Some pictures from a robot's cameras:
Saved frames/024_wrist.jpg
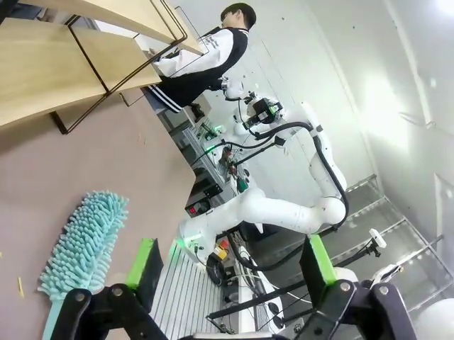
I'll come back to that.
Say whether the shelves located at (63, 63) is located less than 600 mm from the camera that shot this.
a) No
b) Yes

b

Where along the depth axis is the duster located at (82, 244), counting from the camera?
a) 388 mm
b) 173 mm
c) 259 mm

a

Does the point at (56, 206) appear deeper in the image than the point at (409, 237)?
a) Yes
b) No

b

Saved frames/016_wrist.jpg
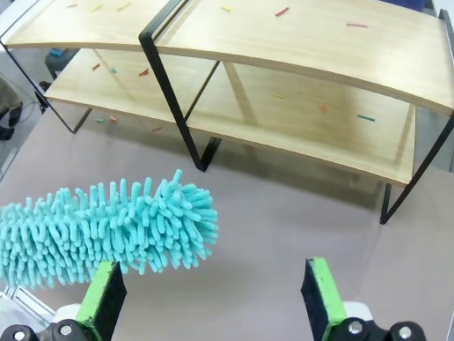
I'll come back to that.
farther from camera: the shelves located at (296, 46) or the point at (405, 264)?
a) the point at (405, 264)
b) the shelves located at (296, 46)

a

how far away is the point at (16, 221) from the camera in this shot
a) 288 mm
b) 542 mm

a

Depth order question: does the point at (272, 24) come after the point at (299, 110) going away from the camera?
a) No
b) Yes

a

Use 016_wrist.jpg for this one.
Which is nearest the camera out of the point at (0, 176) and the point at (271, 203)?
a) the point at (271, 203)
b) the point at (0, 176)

a

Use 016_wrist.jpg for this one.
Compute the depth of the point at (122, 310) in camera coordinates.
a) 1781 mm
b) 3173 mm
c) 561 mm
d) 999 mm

c

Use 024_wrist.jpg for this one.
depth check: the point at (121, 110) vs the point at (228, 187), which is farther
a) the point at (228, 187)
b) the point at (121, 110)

a

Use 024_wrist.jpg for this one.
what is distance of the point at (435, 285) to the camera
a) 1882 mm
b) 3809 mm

a

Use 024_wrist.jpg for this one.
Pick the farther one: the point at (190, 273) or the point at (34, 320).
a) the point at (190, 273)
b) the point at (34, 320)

a

